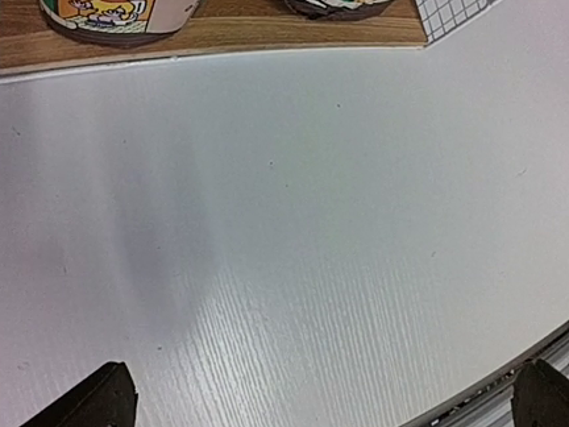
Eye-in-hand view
How much does the wrist need to advance for the fingertips to be even with the brown wood-grain shelf boards seen at <219, 20> (cm)?
=> 20.3
What lateral and vertical jog brings the TCP onto the line toward the brown wood-grain shelf boards seen at <219, 20> (cm)? Positive means right and down.
=> (-6.4, -5.7)
